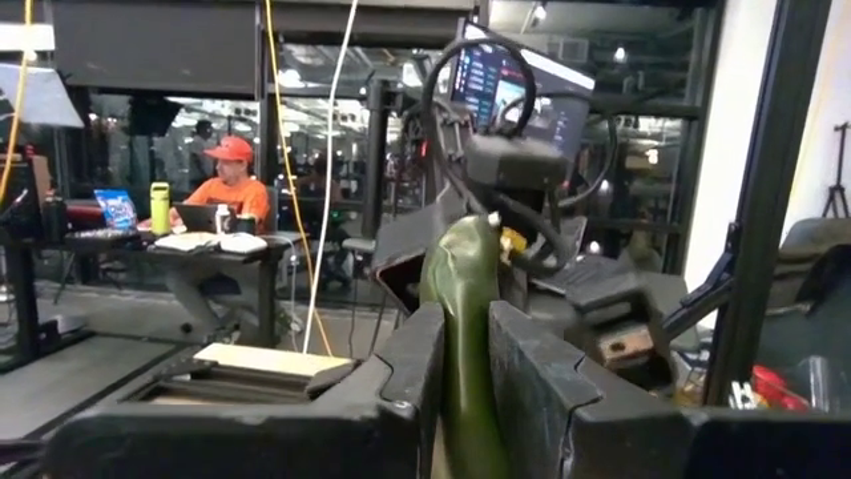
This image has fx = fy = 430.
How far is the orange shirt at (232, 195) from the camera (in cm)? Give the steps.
Actual span ≈ 36.2 cm
Opposite edges: (202, 184), (269, 210)
Span in the image = √((269 - 202)² + (210 - 184)²) = 72 px
Distance = focal length · actual span / span in the image = 430 · 36.2 / 72 = 216.2 cm
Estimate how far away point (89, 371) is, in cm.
224.8
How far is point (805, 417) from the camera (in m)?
0.035
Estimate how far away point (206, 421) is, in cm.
3.5
